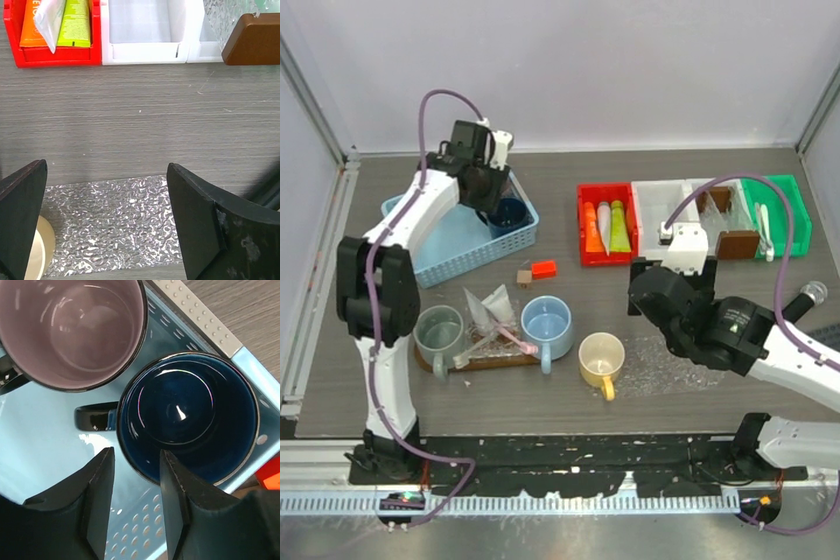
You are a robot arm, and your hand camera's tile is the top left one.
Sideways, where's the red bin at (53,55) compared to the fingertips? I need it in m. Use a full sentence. Centering the tool tip on the red bin at (53,55) calls for a sideways translation of 0.074 meters left.
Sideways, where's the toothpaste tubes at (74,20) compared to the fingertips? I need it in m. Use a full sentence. Centering the tool tip on the toothpaste tubes at (74,20) calls for a sideways translation of 0.047 meters left.
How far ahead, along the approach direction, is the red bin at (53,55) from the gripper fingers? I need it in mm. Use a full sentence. Ignoring sideways offset, the red bin at (53,55) is ahead of the fingertips along the gripper's axis by 227 millimeters.
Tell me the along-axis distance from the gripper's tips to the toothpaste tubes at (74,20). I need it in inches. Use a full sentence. Ignoring sideways offset, the toothpaste tubes at (74,20) is ahead of the fingertips along the gripper's axis by 10.5 inches.
